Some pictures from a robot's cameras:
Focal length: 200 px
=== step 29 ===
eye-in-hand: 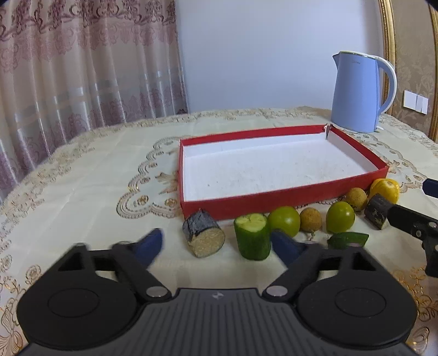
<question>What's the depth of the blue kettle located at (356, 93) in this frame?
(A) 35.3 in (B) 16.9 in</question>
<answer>(B) 16.9 in</answer>
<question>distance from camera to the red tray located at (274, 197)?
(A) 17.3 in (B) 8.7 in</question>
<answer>(B) 8.7 in</answer>
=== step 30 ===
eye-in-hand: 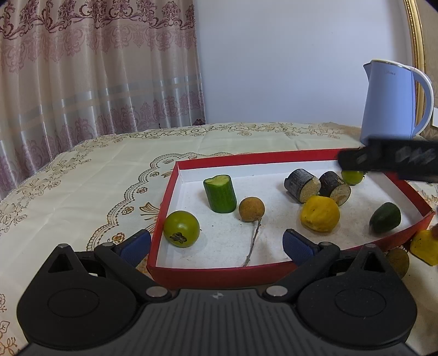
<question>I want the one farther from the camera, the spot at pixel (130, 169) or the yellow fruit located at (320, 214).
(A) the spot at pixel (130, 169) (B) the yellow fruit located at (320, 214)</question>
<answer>(A) the spot at pixel (130, 169)</answer>
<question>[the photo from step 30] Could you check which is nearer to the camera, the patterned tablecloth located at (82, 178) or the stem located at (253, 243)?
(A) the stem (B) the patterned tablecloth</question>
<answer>(A) the stem</answer>
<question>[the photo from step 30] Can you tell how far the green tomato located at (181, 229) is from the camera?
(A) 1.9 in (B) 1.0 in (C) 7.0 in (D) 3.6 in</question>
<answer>(C) 7.0 in</answer>
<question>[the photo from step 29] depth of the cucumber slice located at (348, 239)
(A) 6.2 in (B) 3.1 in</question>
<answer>(A) 6.2 in</answer>
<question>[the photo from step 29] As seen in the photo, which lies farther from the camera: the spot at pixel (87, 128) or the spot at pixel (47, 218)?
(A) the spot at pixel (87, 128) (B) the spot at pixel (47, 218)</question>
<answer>(A) the spot at pixel (87, 128)</answer>
